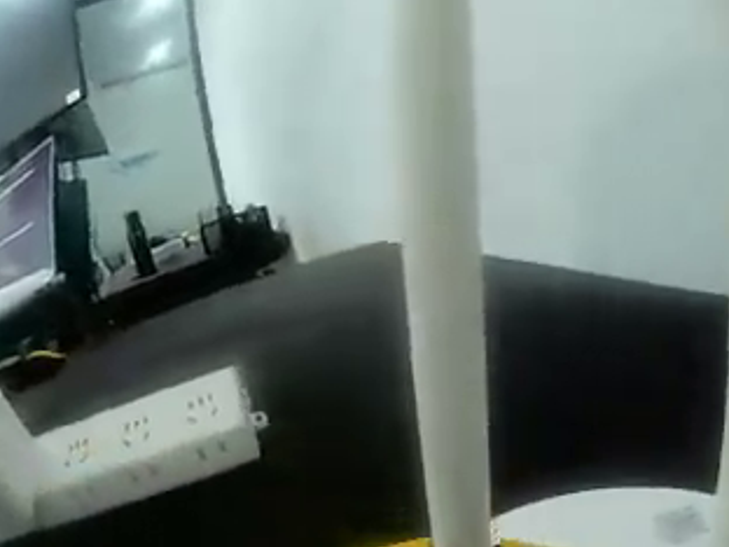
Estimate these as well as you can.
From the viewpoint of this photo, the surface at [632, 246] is 40 centimeters away.
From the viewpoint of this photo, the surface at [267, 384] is 37 centimeters away.
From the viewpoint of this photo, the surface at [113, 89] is 263 centimeters away.
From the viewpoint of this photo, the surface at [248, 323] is 56 centimeters away.
